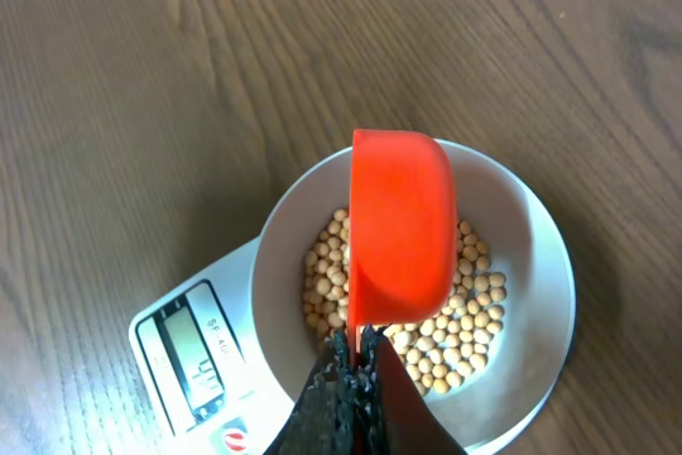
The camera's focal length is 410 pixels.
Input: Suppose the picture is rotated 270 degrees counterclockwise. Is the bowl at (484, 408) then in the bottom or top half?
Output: bottom
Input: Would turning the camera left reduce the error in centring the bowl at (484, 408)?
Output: no
